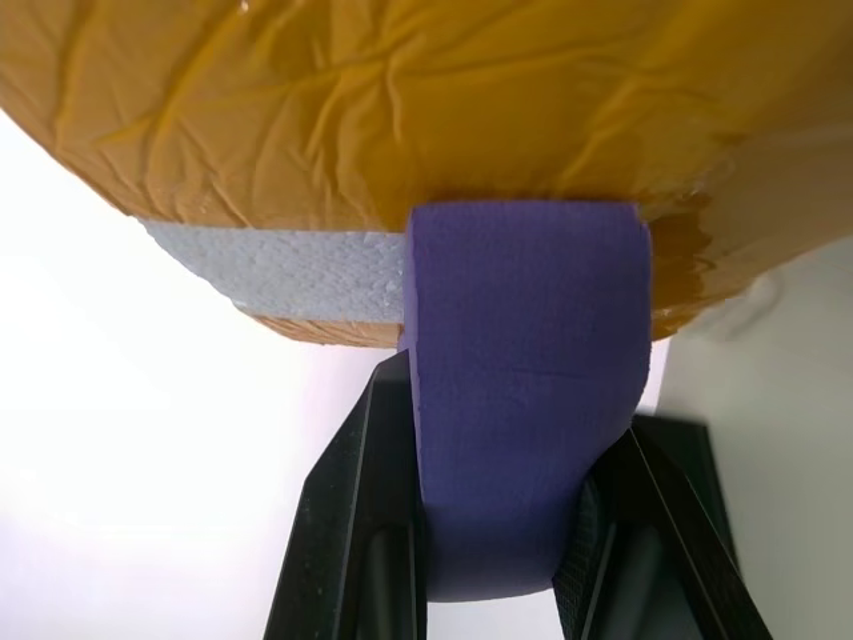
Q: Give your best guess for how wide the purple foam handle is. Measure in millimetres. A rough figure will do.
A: 27 millimetres.
